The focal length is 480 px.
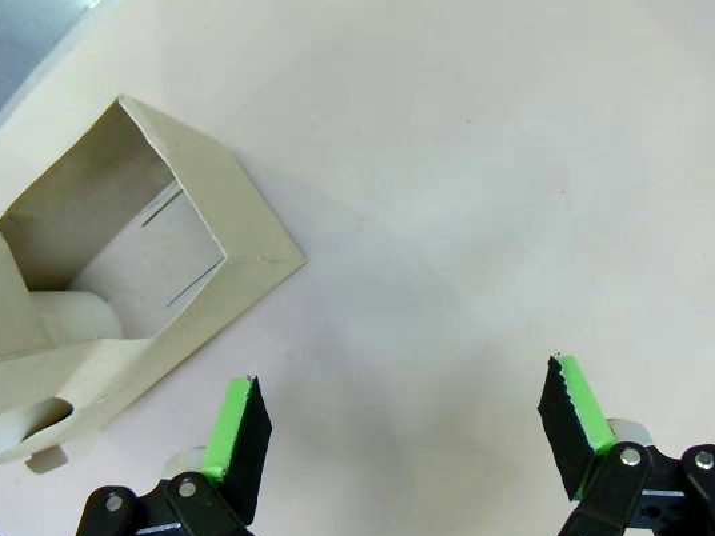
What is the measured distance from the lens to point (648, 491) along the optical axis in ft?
0.256

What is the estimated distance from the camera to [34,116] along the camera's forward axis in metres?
0.290

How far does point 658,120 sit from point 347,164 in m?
0.170

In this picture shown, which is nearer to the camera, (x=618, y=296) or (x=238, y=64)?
(x=618, y=296)

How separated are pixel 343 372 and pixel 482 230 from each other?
0.326 feet

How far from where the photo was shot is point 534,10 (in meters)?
0.229

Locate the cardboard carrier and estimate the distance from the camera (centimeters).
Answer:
(95,380), 18.1 centimeters

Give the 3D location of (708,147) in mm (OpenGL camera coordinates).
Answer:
(192, 66, -209)

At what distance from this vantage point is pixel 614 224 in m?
0.219

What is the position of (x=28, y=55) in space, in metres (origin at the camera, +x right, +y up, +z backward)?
(-1.277, 0.809, -1.428)

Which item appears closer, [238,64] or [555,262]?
[555,262]

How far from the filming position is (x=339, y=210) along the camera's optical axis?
0.244 meters

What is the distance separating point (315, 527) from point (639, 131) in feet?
0.906

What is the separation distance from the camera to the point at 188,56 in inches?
10.46

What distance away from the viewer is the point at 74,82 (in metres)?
0.283

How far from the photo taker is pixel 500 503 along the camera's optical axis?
224 mm

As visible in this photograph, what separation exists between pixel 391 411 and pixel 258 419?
0.397 ft
